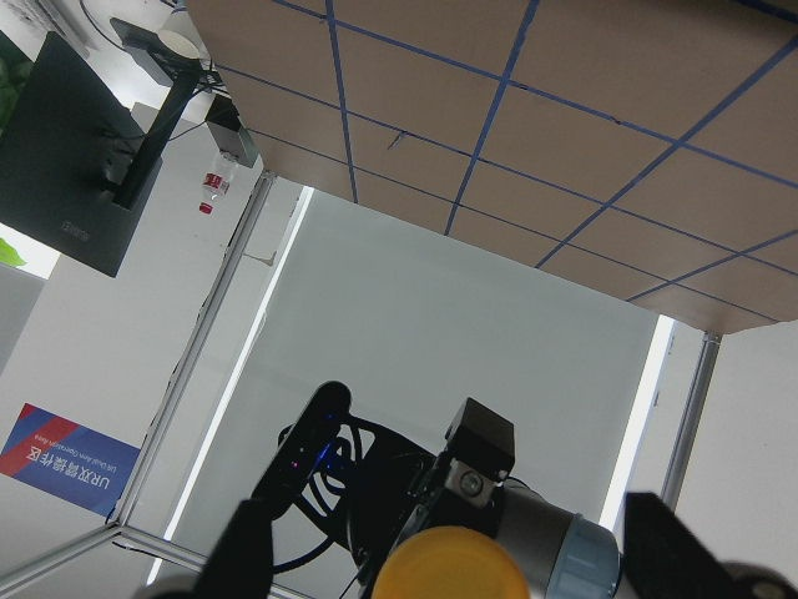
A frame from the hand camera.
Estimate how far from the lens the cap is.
5.9 inches

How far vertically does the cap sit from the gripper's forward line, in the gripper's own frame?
down 0.4 inches

